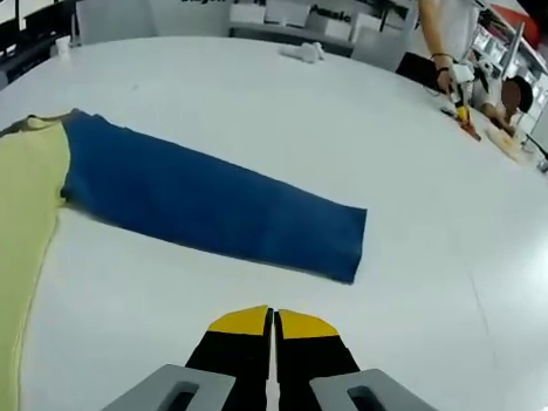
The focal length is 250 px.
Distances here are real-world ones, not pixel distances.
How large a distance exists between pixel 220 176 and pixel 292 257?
4.30 inches

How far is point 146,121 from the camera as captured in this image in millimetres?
301

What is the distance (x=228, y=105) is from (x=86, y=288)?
32.0 cm

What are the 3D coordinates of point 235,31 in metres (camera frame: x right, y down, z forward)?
(-0.345, -1.623, 1.873)

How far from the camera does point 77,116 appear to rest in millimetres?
273

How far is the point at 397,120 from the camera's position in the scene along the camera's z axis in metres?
0.46

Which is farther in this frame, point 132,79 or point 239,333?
point 132,79

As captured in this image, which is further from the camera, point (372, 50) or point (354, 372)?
point (372, 50)

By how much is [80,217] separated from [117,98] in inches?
10.64

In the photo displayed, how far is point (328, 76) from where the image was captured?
22.86 inches

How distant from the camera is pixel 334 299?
0.584 feet

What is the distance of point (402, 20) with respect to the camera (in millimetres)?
1834

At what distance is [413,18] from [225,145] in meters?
2.20

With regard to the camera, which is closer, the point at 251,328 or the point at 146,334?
the point at 251,328

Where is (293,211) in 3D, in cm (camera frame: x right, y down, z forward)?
(1.8, 0.5, 22.8)

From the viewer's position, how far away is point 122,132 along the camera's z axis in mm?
267

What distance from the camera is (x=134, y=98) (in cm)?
34.4
